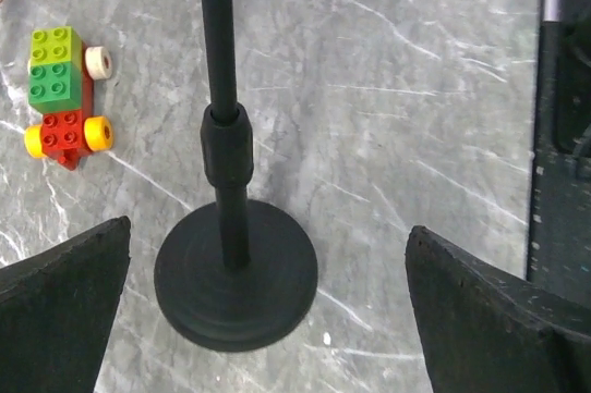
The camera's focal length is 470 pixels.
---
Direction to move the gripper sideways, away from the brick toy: right.
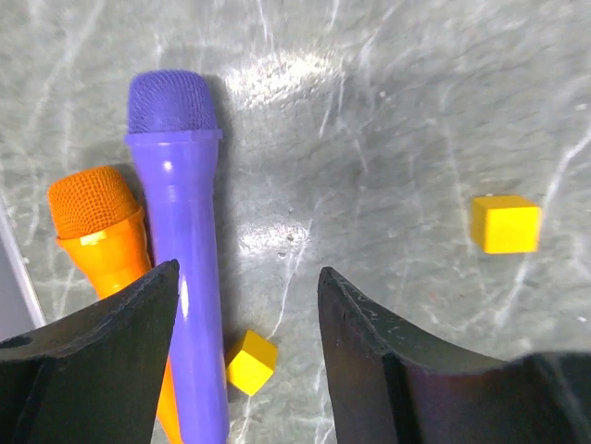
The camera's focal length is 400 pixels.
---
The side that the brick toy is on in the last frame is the right.
